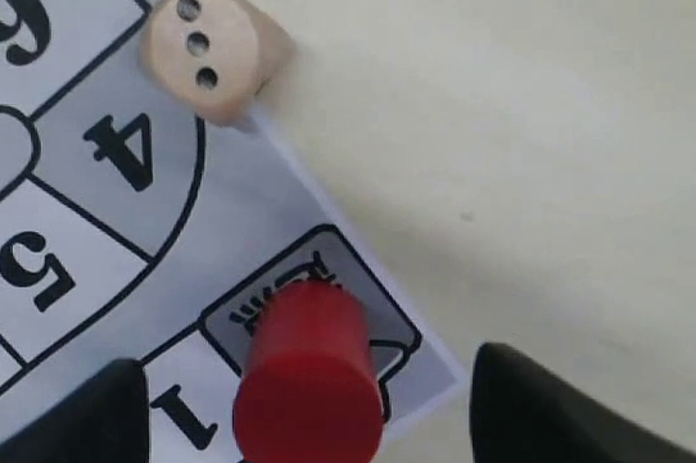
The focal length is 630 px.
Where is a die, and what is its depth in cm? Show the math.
Position in the image: (212, 48)
Opposite edges: (156, 6), (261, 86)
Size in pixels = √((261 − 156)² + (86 − 6)²) = 132 px
True size ≈ 3.0 cm
Depth = focal length × true size ÷ size in pixels = 630 × 3.0 ÷ 132 = 14.3 cm
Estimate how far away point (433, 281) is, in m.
0.188
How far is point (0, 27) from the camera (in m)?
0.179
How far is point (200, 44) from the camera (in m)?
0.151
